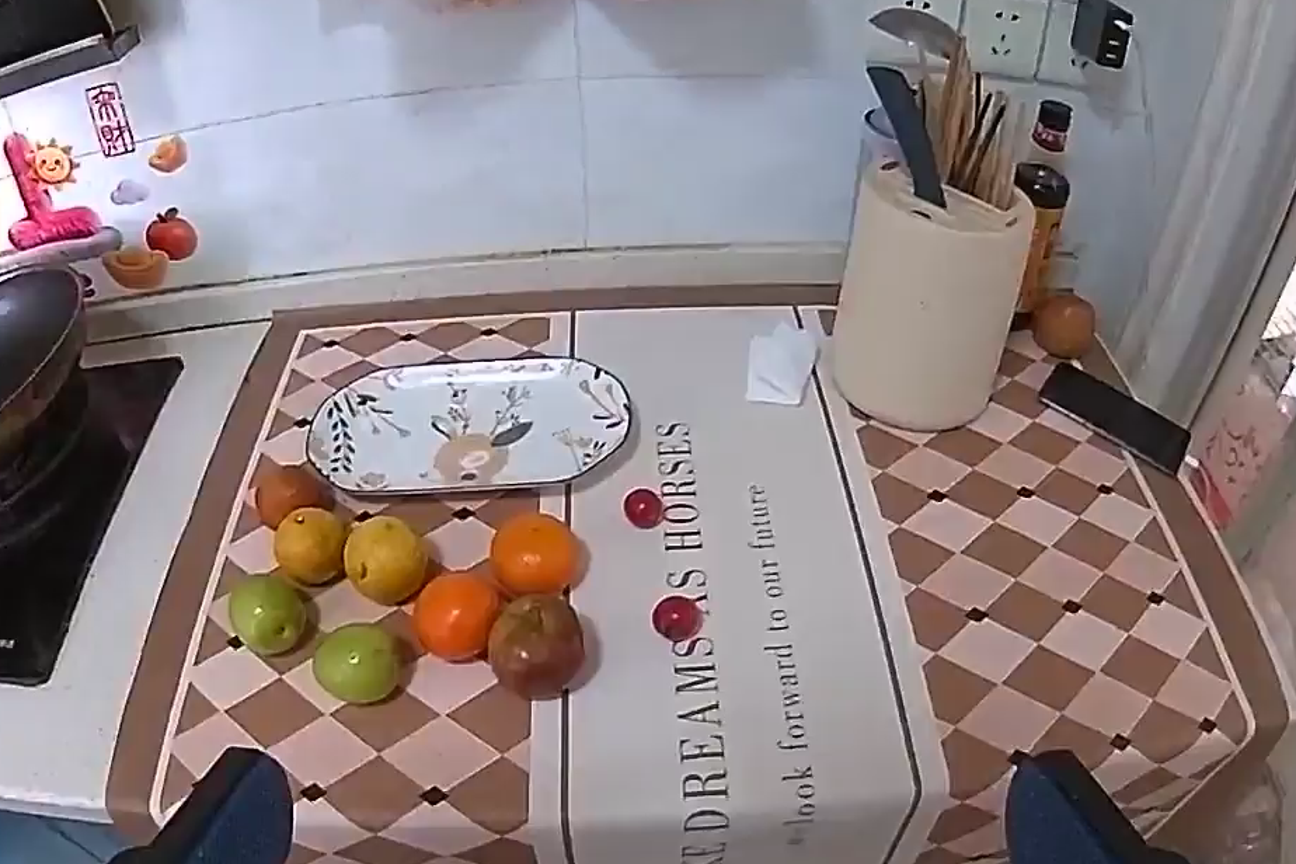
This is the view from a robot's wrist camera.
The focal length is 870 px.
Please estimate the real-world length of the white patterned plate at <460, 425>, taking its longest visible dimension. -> 28.0 cm
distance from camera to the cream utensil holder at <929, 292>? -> 63.8 cm
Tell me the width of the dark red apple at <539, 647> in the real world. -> 6.3 cm
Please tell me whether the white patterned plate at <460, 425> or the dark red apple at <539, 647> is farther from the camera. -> the white patterned plate
